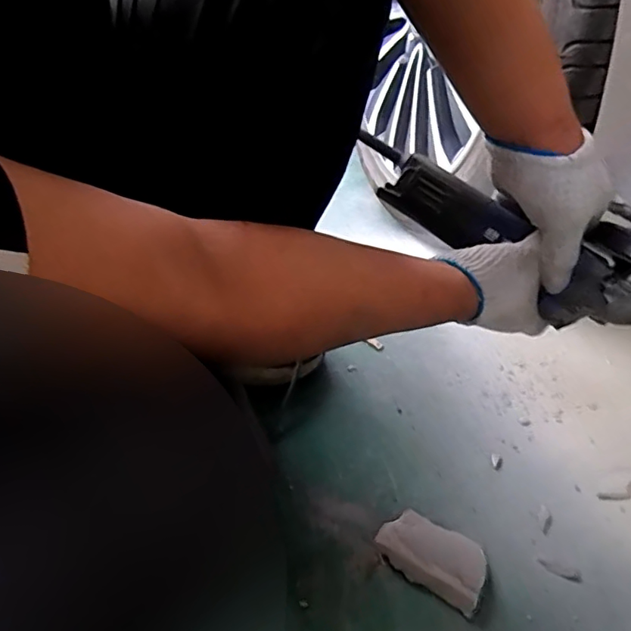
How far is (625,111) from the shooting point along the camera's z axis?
451 mm

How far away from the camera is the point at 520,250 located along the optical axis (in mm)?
472

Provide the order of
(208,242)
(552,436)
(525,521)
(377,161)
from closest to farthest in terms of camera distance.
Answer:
(208,242)
(525,521)
(552,436)
(377,161)

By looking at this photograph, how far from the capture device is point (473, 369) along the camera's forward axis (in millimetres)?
697

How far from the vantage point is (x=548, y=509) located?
556 mm

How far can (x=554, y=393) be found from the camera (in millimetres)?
666

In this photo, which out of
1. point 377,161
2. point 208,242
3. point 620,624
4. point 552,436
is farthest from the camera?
point 377,161

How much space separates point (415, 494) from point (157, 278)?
409 mm

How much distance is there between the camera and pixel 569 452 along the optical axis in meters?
0.610

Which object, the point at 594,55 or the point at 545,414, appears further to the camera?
the point at 545,414

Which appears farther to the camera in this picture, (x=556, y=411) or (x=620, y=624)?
(x=556, y=411)

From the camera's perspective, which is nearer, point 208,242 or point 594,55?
point 208,242

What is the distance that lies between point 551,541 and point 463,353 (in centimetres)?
25.7

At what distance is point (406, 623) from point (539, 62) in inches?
18.38

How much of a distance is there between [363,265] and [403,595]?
314 mm

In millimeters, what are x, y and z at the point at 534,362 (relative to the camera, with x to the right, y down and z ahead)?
(286, 61, 703)

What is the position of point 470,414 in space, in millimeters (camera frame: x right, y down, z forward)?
(186, 119, 644)

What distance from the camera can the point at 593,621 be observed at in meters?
0.476

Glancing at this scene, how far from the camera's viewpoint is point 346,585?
50.1 centimetres

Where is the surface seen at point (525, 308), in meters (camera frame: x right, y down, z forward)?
(0.189, -0.007, 0.484)

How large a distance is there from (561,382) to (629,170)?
1.001 ft

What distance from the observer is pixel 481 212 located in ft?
1.653

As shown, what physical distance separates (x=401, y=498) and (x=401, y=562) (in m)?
0.067
